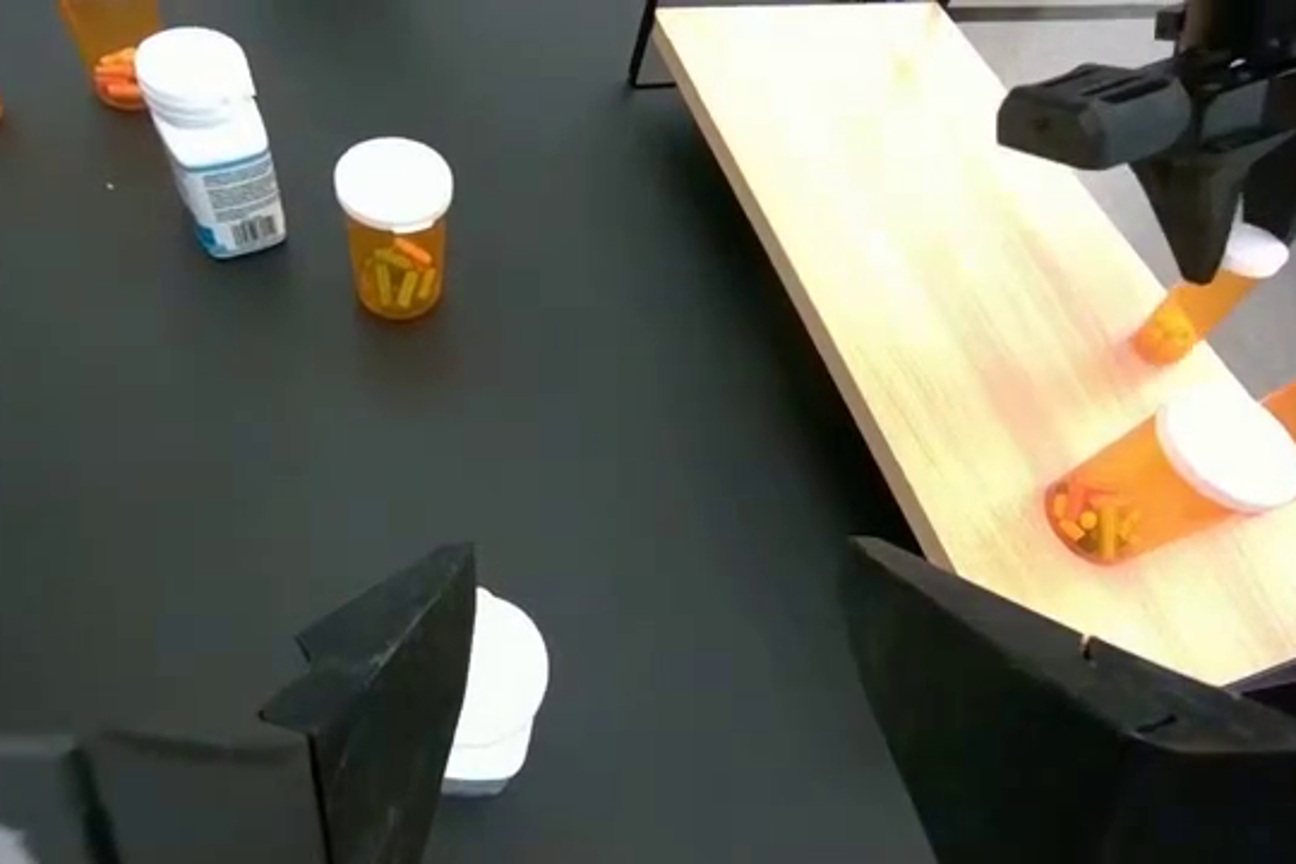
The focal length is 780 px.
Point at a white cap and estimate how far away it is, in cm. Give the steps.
Pixel: (394, 183)
Edges: (337, 186), (452, 186)
Apparent span = 452 - 337 = 115 px
Actual span ~ 4.4 cm
Depth = focal length * actual span / apparent span = 780 * 4.4 / 115 = 29.8 cm
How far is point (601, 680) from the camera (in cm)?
29.0
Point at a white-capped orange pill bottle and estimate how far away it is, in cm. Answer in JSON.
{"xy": [1206, 466], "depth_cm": 24.8}
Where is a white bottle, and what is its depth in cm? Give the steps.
Pixel: (190, 61)
Edges: (169, 153), (261, 125)
Apparent span = sqrt((261 - 169)**2 + (153 - 125)**2) = 96 px
Actual span ~ 3.6 cm
Depth = focal length * actual span / apparent span = 780 * 3.6 / 96 = 29.2 cm
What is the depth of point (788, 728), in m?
0.293
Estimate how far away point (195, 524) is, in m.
0.292
